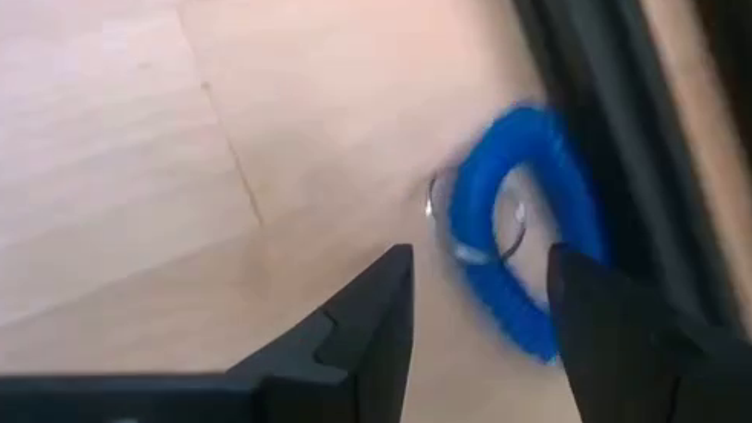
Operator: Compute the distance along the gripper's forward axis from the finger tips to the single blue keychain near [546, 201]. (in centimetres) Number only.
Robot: 1
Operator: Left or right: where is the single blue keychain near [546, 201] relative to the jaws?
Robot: right
